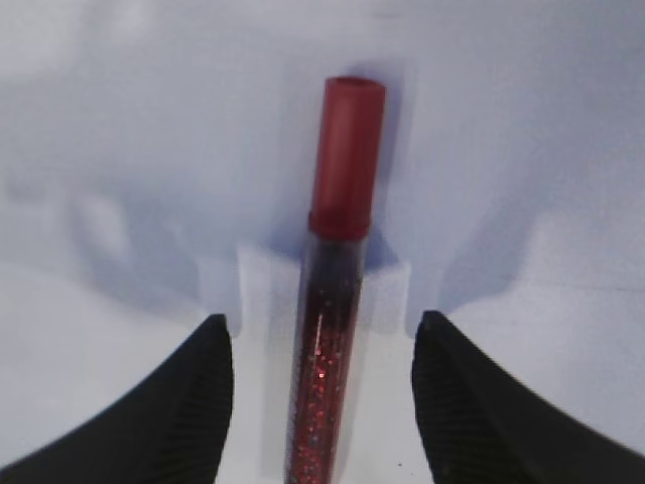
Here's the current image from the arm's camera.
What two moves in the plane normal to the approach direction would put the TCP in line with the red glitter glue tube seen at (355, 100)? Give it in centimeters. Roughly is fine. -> right by 1, then up by 6
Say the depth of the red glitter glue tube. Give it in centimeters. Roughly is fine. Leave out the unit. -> 9
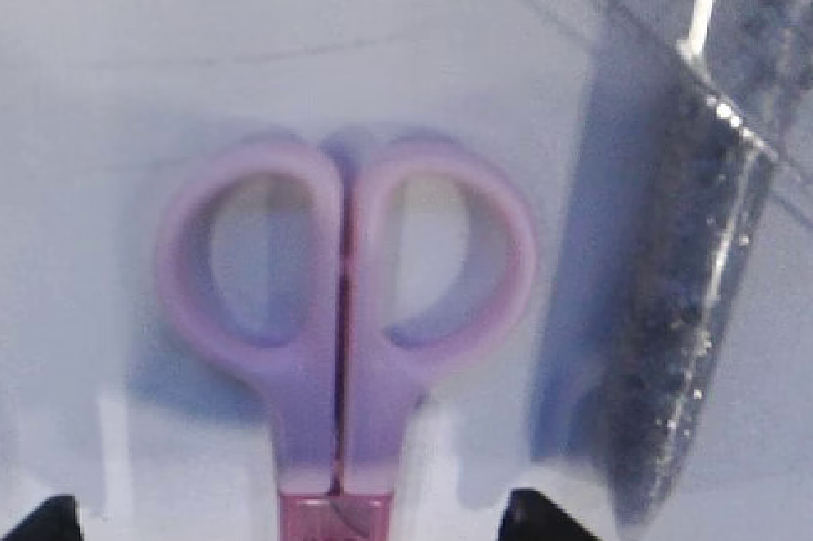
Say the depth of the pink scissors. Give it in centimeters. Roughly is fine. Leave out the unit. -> 12
